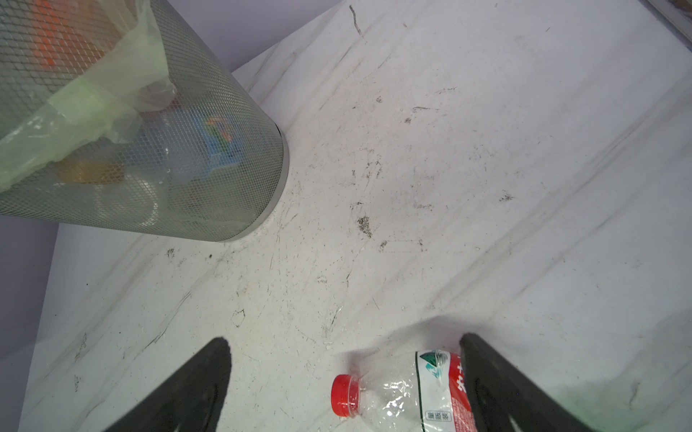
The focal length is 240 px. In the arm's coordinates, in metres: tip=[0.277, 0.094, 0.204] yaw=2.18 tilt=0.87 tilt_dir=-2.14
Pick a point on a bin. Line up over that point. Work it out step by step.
Bin: pixel (150, 175)
Going straight down, the gripper lands at: (412, 314)
Offset right in the image ≈ -0.190 m
Offset up in the image ≈ 0.113 m
Image right, in the arm's axes = (cos(yaw), sin(yaw)) = (cos(2.18), sin(2.18)) = (-0.572, 0.820)
Image up, in the arm's axes = (-sin(yaw), cos(yaw)) = (-0.820, -0.572)
Move = offset right · image right + offset up · image up = -0.190 · (-0.572, 0.820) + 0.113 · (-0.820, -0.572) = (0.016, -0.220) m
Goal = tip + move = (0.277, 0.094) + (0.016, -0.220) = (0.293, -0.126) m
Distance to move = √(0.016² + (-0.220)²) = 0.221 m
Already lined up (within 0.02 m)? 0.221 ≥ 0.02, so no
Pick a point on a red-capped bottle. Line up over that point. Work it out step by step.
Red-capped bottle: pixel (404, 393)
Going straight down, the gripper lands at: (412, 314)
Offset right in the image ≈ -0.013 m
Offset up in the image ≈ -0.065 m
Image right, in the arm's axes = (cos(yaw), sin(yaw)) = (cos(2.18), sin(2.18)) = (-0.572, 0.820)
Image up, in the arm's axes = (-sin(yaw), cos(yaw)) = (-0.820, -0.572)
Move = offset right · image right + offset up · image up = -0.013 · (-0.572, 0.820) + (-0.065) · (-0.820, -0.572) = (0.061, 0.027) m
Goal = tip + move = (0.277, 0.094) + (0.061, 0.027) = (0.338, 0.121) m
Distance to move = √(0.061² + 0.027²) = 0.067 m
Already lined up (within 0.02 m)? 0.067 ≥ 0.02, so no
